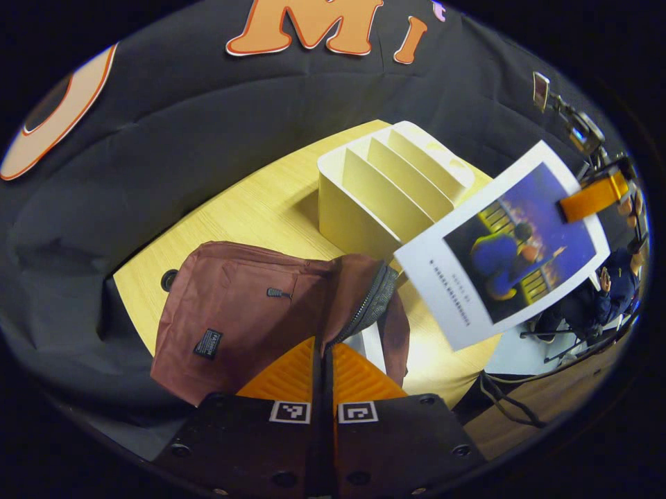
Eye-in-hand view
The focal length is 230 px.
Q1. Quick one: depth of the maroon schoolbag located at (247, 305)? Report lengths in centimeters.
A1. 30 cm

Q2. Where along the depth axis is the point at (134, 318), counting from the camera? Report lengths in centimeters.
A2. 32 cm

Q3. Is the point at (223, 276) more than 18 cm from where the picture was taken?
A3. Yes

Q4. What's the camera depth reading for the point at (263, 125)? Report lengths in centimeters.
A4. 41 cm

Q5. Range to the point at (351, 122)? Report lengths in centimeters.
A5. 71 cm

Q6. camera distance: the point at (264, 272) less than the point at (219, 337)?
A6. No

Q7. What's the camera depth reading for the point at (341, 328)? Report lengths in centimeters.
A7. 14 cm

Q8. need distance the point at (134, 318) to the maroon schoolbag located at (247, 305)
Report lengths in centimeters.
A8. 32 cm

